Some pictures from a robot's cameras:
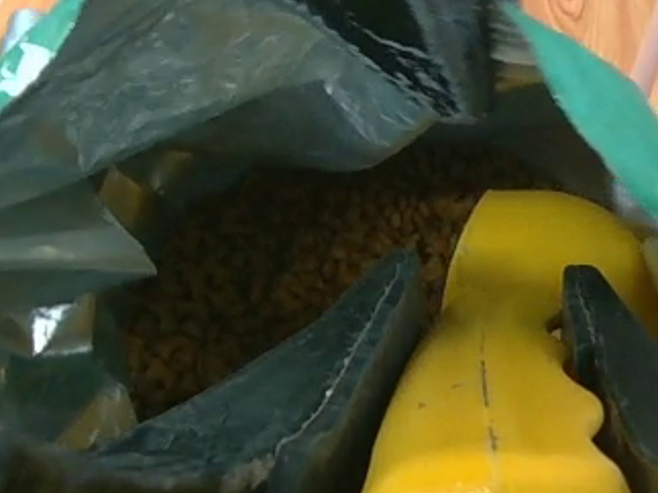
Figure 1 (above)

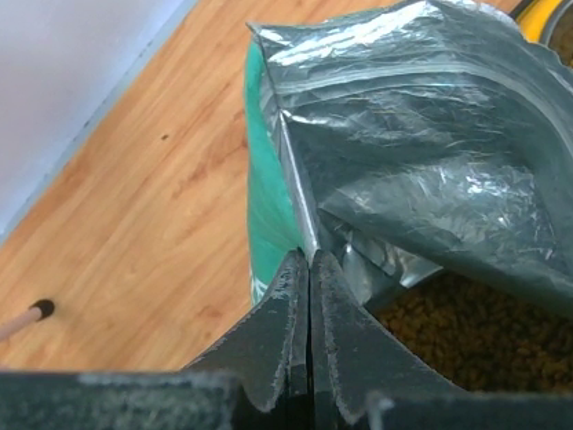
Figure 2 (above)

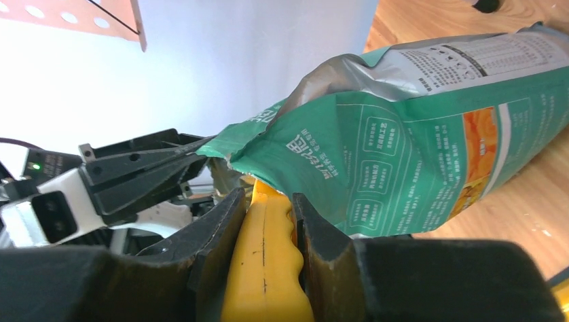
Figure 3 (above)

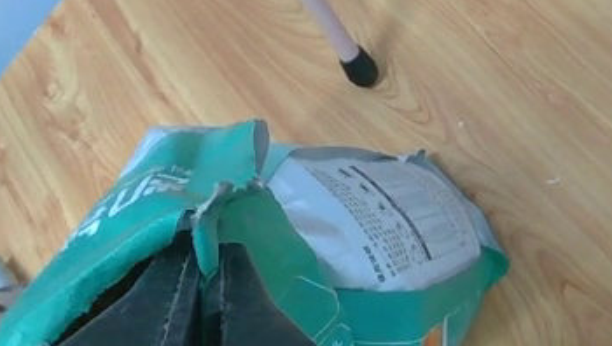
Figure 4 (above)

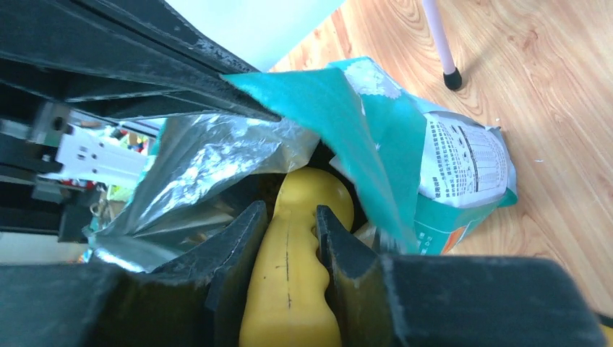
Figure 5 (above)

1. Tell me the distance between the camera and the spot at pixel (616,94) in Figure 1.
11.2cm.
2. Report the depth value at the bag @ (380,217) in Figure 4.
31.9cm.
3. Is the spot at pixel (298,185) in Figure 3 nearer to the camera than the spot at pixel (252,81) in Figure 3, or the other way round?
The spot at pixel (298,185) in Figure 3.
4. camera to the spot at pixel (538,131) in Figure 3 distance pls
25.1cm.
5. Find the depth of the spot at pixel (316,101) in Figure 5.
10.6cm.
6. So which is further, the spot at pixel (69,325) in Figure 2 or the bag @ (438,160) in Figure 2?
The spot at pixel (69,325) in Figure 2.
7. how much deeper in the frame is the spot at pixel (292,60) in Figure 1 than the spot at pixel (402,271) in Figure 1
5.3cm.
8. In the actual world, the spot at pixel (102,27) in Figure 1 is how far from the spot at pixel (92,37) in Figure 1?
0.3cm.
